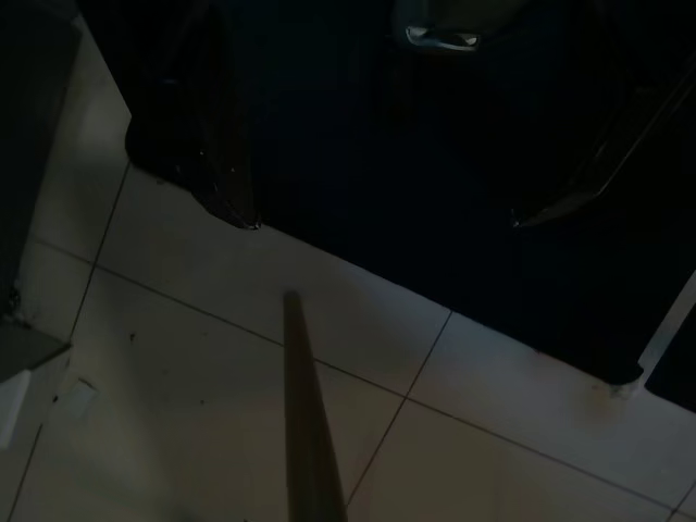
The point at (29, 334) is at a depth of 73.1 centimetres.
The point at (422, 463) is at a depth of 79.2 centimetres.
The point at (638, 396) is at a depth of 74.8 centimetres.
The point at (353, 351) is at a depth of 74.1 centimetres.
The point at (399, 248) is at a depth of 69.7 centimetres.
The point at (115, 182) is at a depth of 69.2 centimetres.
